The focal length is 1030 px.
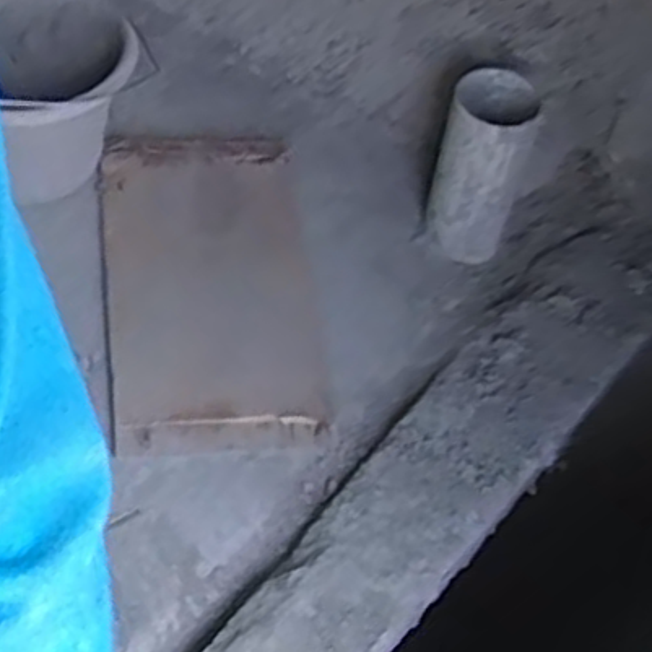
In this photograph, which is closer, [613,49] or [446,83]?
[613,49]

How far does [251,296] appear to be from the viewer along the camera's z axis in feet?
3.606

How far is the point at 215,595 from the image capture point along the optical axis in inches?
35.65

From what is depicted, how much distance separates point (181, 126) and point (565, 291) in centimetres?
46.6

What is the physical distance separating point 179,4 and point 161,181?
24.8 centimetres

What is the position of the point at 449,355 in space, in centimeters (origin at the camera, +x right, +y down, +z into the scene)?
(12.3, 3.0, 102.7)

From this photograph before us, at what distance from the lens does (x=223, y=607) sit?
2.962 ft

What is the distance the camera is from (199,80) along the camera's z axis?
3.909ft

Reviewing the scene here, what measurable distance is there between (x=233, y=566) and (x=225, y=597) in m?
0.029

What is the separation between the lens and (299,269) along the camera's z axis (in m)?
1.136

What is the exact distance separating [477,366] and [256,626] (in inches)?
13.33

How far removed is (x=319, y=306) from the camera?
3.609 feet

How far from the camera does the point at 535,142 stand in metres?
1.097

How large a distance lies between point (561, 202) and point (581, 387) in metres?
0.249

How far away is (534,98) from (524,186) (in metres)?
0.130

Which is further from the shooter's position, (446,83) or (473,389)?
(446,83)

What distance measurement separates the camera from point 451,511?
2.997 ft

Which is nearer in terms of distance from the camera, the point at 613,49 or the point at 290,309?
the point at 613,49

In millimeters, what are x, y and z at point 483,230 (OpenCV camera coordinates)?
(169, -102, 1111)

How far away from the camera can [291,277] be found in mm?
1127

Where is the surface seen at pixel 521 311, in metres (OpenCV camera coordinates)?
(0.199, -0.014, 1.057)
